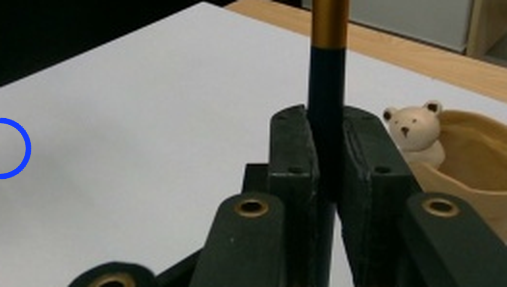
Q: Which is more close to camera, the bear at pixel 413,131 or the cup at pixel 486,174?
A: the bear
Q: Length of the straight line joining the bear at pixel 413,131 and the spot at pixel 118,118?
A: roughly 32.0 centimeters
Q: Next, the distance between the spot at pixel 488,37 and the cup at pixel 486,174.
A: roughly 148.2 centimeters
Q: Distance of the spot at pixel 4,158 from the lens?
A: roughly 41.8 centimeters
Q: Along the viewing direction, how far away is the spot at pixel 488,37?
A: roughly 148.0 centimeters
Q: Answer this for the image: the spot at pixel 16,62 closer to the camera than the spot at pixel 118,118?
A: no
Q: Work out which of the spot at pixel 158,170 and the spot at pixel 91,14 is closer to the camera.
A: the spot at pixel 158,170
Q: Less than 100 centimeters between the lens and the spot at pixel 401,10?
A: no
